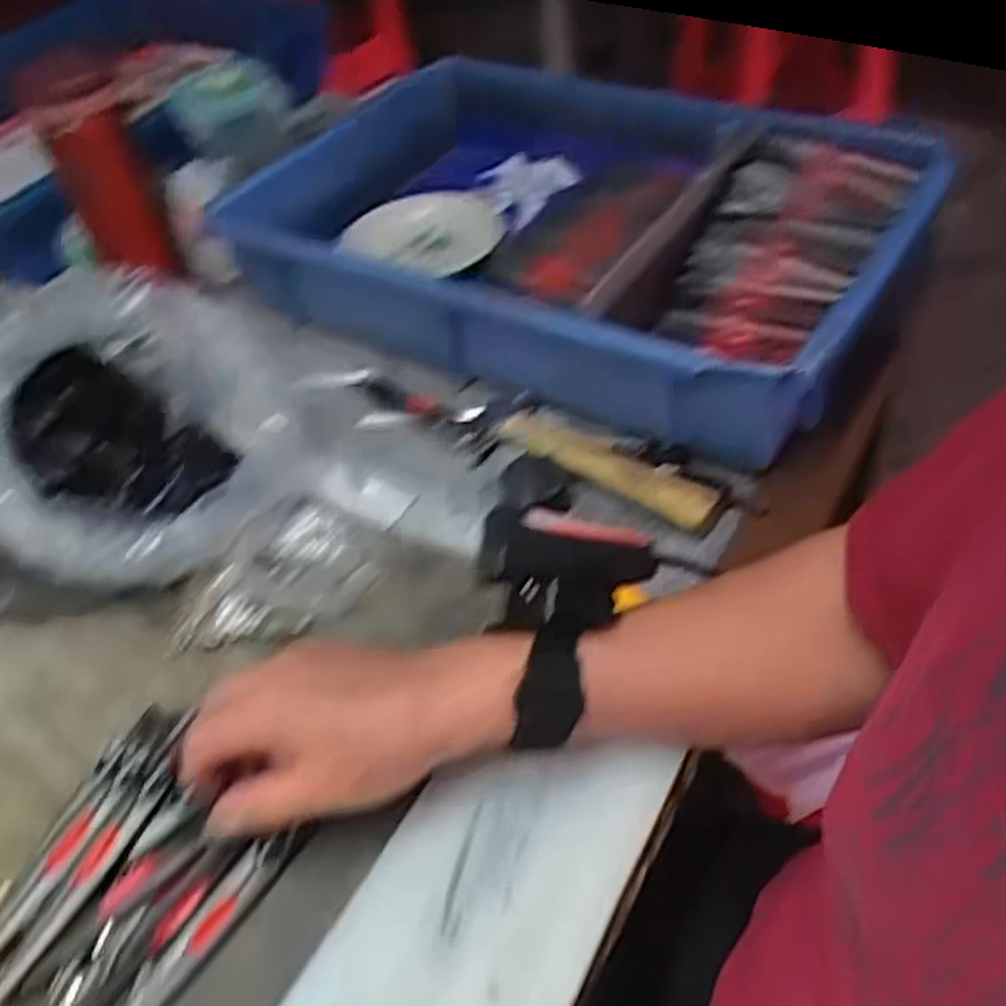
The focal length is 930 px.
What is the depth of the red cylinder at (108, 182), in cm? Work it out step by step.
Edge pixels: (88, 115), (168, 274)
Actual size ≈ 12.6 cm
Size in pixels = √((168 - 88)² + (274 - 115)²) = 178 px
Depth = focal length · actual size / size in pixels = 930 · 12.6 / 178 = 65.8 cm
